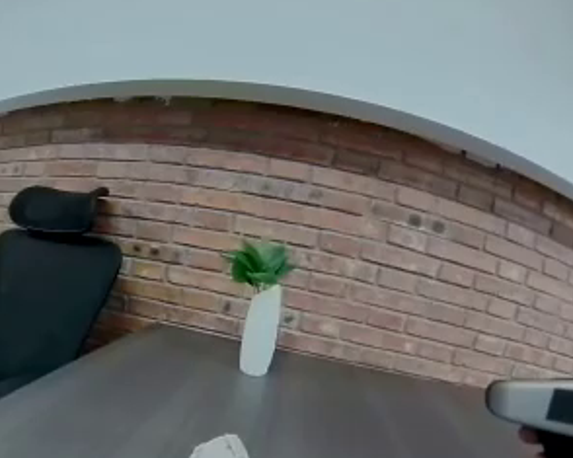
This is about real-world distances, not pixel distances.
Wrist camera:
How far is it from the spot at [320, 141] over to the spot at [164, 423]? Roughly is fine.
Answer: 788 millimeters
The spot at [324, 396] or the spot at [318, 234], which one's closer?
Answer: The spot at [324, 396]
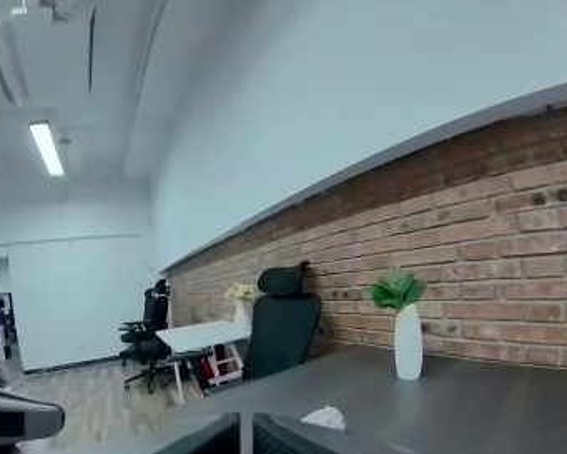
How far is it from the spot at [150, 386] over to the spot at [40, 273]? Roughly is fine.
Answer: 2634 millimeters
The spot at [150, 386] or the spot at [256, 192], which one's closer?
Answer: The spot at [256, 192]
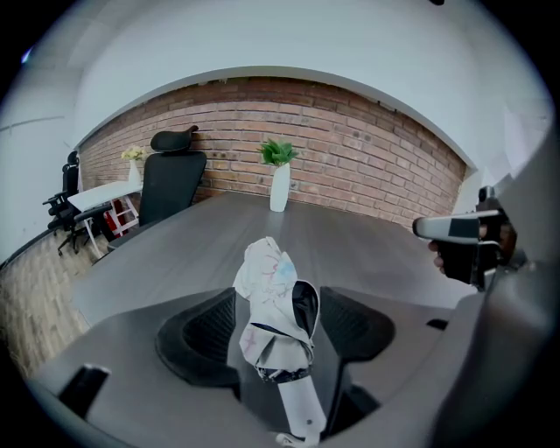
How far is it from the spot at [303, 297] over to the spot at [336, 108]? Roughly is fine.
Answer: 852 millimeters
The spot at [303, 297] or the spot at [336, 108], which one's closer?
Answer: The spot at [303, 297]
